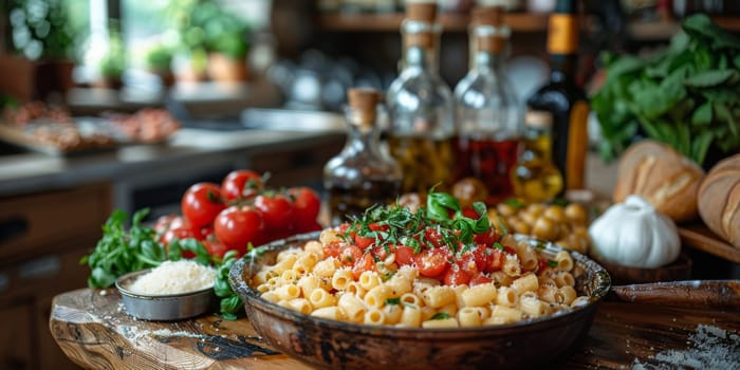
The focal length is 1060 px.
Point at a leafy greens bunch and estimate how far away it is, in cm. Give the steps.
Pixel: (150, 255)
Opposite edges: (97, 242), (237, 295)
Apparent span = sqrt((237 - 97)^2 + (295 - 242)^2) = 150 px
Actual span ≈ 12.5 cm
Depth = focal length * actual span / apparent span = 1060 * 12.5 / 150 = 88.3 cm
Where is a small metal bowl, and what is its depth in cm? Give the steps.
Pixel: (164, 301)
Opposite edges: (121, 296), (215, 308)
Apparent span = sqrt((215 - 121)^2 + (308 - 296)^2) = 95 px
Actual span ≈ 7.2 cm
Depth = focal length * actual span / apparent span = 1060 * 7.2 / 95 = 80.3 cm
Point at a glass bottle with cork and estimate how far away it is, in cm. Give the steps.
Pixel: (488, 108)
Opposite edges: (488, 6), (491, 203)
Apparent span = sqrt((491 - 488)^2 + (203 - 6)^2) = 197 px
Actual span ≈ 21.6 cm
Depth = focal length * actual span / apparent span = 1060 * 21.6 / 197 = 116.2 cm
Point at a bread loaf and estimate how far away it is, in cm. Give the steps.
Pixel: (660, 179)
Opposite edges: (622, 158), (696, 200)
Apparent span = sqrt((696 - 622)^2 + (200 - 158)^2) = 85 px
Actual span ≈ 8.2 cm
Depth = focal length * actual span / apparent span = 1060 * 8.2 / 85 = 102.3 cm
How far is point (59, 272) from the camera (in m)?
1.414
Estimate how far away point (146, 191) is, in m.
1.587
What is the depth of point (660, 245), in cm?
89.3
